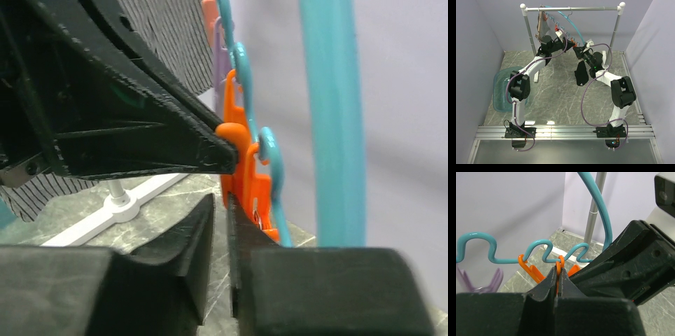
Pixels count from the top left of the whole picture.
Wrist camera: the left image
(1) how far left-right is the orange clip at [242, 174] relative to the hand
Answer in a sentence.
Solution: The arm's lateral step to align the jaws with the orange clip at [242, 174] is 0.011 m right.
(2) What's the distance from my viewpoint to the orange clip at [242, 174]? Answer in a sentence.
Solution: The distance from the camera to the orange clip at [242, 174] is 0.137 m.
